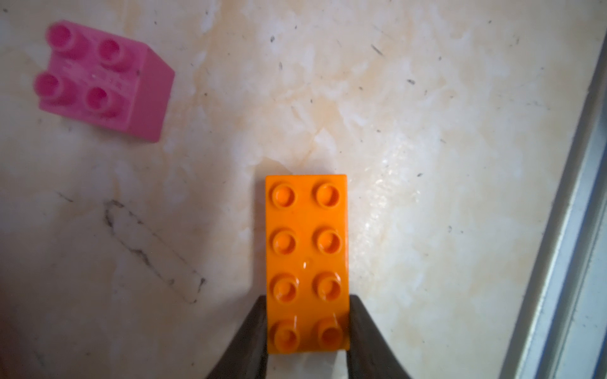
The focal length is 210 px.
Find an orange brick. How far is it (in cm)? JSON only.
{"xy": [306, 200], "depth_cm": 8.2}
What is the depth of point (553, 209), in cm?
10.7
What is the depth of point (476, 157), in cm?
10.4
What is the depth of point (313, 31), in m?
0.10
